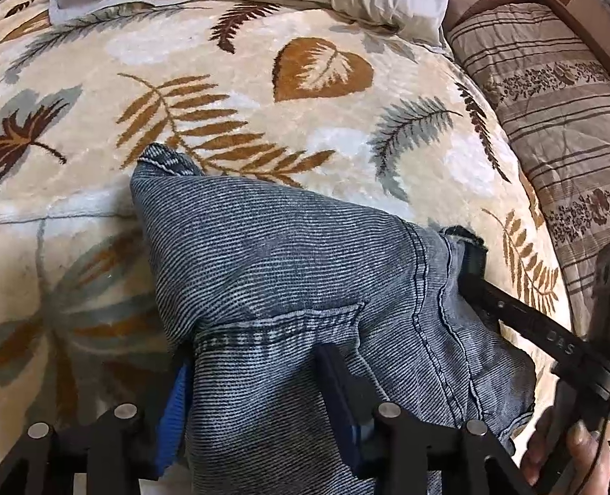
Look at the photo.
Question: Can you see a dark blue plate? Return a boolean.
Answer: false

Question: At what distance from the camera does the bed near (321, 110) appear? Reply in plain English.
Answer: The bed near (321, 110) sits about 259mm away.

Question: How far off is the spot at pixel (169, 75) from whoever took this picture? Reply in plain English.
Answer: Estimated at 215mm.

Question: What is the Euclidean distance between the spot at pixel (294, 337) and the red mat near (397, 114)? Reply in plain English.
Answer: This image doesn't seem to have a red mat in it.

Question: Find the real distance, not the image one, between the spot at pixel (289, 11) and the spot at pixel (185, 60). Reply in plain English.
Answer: Looks like 195mm.

